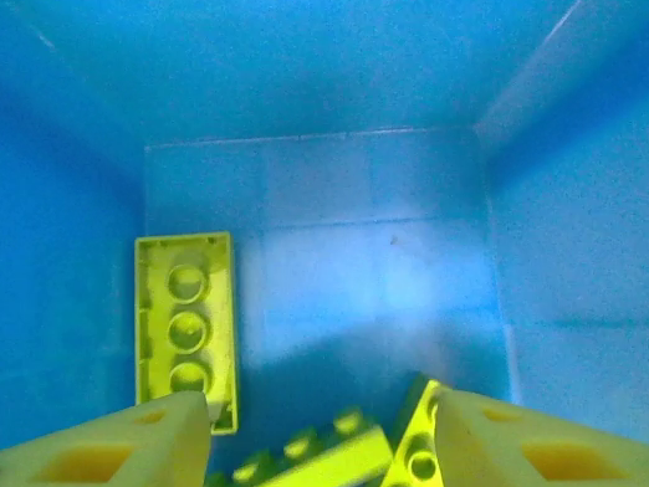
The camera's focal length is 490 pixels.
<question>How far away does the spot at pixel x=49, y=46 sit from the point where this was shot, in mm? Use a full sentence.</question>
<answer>The estimated depth of the spot at pixel x=49, y=46 from the camera is 112 millimetres.</answer>
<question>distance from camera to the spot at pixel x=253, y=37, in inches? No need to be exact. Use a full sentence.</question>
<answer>Seen from the camera, the spot at pixel x=253, y=37 lies at a depth of 5 inches.</answer>
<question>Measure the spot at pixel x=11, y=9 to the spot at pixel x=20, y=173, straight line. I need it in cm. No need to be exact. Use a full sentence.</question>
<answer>As the crow flies, the spot at pixel x=11, y=9 to the spot at pixel x=20, y=173 is 3 centimetres.</answer>
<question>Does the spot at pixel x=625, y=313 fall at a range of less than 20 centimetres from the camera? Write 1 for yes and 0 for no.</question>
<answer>1</answer>
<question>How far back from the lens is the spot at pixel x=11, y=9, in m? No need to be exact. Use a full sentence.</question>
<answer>Measured from the camera, the spot at pixel x=11, y=9 is 0.10 metres away.</answer>
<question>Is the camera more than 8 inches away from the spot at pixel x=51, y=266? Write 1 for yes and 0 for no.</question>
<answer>0</answer>
